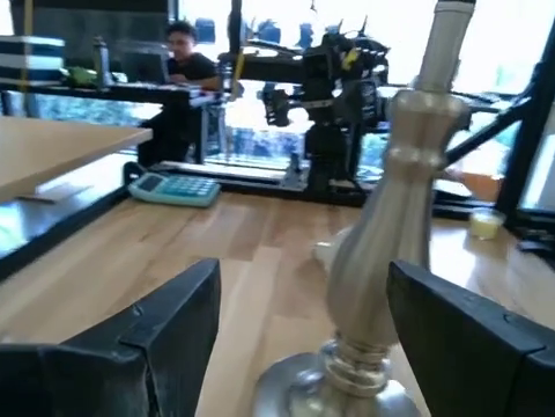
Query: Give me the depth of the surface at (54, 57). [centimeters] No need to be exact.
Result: Its depth is about 202 centimeters.
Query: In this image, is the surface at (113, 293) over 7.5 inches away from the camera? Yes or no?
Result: yes
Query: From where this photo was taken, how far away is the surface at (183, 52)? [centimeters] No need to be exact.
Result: I'd say 250 centimeters.
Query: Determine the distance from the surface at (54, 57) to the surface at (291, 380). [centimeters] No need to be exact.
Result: Roughly 234 centimeters in a straight line.
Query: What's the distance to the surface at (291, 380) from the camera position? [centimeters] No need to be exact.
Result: 30 centimeters.
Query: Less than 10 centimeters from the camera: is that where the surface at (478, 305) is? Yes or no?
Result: yes
